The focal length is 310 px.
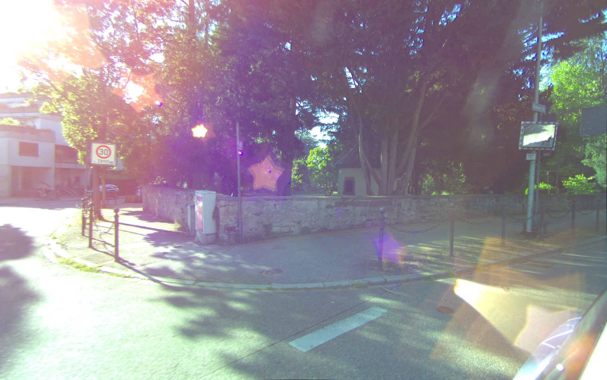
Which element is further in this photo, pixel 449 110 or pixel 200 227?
pixel 449 110

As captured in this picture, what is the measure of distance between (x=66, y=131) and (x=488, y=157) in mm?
19438

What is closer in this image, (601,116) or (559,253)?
(559,253)

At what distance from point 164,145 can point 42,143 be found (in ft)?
101

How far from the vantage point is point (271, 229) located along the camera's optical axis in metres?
8.02

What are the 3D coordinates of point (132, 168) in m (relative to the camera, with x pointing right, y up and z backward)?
(-7.30, 0.74, -13.72)

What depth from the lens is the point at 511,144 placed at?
54.8 feet

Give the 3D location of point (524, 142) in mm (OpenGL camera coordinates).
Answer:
(6101, 1151, -8504)

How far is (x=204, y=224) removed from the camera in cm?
757

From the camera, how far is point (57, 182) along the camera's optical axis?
4085cm

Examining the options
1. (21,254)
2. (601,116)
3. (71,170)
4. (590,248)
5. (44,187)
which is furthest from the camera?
(71,170)

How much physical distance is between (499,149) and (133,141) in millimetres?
17517

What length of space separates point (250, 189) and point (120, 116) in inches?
1736

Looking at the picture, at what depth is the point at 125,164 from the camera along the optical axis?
1449 centimetres

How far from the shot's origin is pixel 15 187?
1341 inches

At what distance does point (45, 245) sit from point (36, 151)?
35.5m

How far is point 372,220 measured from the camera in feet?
32.3

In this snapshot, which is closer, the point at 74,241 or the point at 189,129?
the point at 74,241

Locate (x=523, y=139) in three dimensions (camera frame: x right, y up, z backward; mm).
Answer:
(5995, 1198, -8420)

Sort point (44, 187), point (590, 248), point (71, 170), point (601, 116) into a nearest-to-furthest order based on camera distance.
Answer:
1. point (590, 248)
2. point (601, 116)
3. point (44, 187)
4. point (71, 170)

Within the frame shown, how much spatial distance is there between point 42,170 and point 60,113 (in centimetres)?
3160

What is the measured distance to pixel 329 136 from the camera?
14279 mm

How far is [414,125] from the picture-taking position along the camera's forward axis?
10174 millimetres
